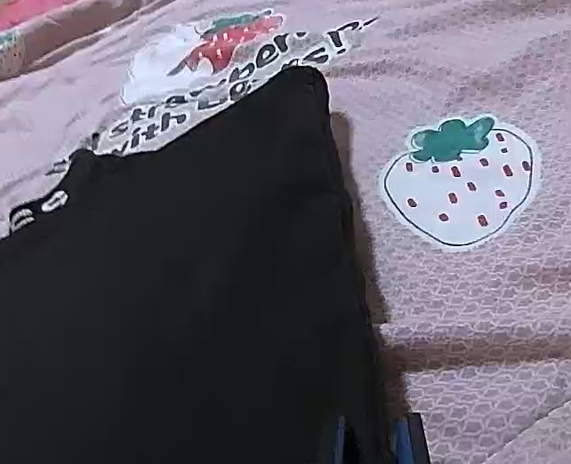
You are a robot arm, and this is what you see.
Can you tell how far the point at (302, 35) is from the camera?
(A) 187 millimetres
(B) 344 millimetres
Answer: B
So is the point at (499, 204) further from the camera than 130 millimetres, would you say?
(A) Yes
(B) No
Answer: A
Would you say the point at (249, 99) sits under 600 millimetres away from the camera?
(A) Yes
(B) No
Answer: A
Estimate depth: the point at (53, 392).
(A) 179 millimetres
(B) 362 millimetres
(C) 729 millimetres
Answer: A
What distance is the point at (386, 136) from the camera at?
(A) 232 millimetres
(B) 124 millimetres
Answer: A
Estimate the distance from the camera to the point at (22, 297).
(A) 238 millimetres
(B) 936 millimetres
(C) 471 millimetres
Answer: A
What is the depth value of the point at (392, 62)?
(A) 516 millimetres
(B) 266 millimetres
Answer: B
